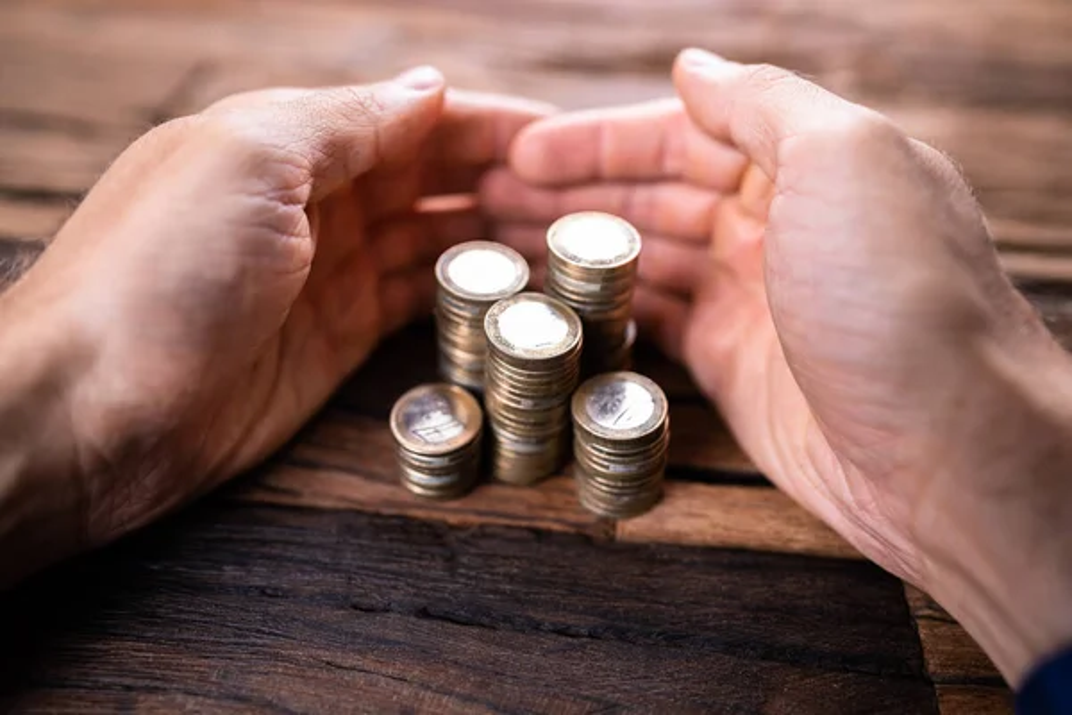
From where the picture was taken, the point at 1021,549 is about 343 millimetres away.
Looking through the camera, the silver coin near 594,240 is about 416 millimetres away.
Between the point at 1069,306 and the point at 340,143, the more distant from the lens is the point at 1069,306.
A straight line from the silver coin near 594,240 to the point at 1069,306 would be 145 millimetres long.
